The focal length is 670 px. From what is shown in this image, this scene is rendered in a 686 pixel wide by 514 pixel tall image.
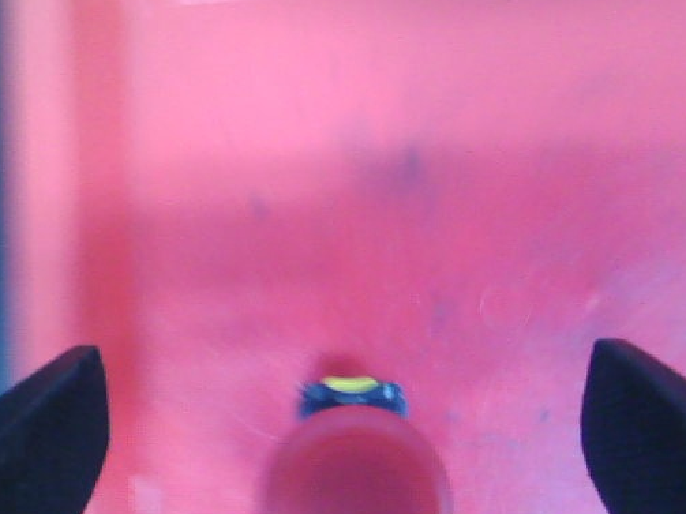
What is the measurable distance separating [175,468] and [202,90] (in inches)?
4.90

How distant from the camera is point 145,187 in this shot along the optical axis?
0.747ft

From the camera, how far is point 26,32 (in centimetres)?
20.1

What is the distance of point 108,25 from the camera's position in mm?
218

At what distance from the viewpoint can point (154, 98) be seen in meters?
0.230

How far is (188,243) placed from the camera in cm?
22.6

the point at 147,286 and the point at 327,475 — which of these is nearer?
the point at 327,475

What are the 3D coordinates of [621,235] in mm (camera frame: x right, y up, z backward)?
(92, 7, -224)

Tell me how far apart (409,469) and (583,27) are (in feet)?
0.525

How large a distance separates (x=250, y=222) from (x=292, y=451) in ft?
0.302

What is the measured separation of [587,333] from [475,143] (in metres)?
0.073

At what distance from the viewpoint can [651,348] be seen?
227 millimetres

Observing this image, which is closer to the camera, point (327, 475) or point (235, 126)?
point (327, 475)

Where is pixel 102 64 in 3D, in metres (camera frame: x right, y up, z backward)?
(-0.079, 0.063, -0.221)

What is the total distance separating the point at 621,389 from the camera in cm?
10.0

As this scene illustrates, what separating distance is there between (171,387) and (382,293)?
0.075 metres

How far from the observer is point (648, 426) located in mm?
90

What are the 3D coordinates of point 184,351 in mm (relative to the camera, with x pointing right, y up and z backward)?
(-51, -31, -224)

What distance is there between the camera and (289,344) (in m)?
0.224

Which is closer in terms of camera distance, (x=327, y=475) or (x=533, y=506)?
(x=327, y=475)

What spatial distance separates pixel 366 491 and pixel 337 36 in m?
0.149
